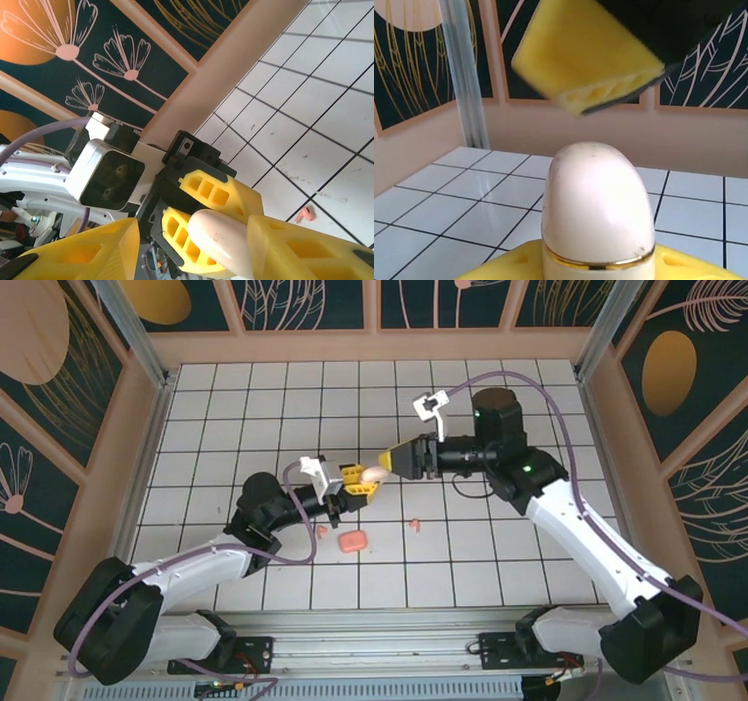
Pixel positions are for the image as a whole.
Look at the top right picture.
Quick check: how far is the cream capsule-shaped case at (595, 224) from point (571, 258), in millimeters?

approximately 7 mm

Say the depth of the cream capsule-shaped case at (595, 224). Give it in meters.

approximately 0.060 m

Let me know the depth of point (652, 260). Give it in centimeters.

approximately 6.4 cm

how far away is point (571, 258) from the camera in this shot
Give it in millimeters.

approximately 61 mm

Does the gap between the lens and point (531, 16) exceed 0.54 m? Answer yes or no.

yes

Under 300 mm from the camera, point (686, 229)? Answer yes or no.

no

